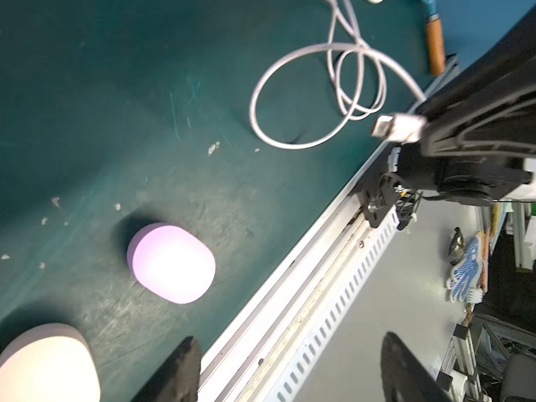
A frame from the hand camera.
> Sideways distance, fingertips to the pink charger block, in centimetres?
It comes to 7.7cm to the left.
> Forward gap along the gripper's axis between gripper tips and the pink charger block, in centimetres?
About 7.8cm along the axis.
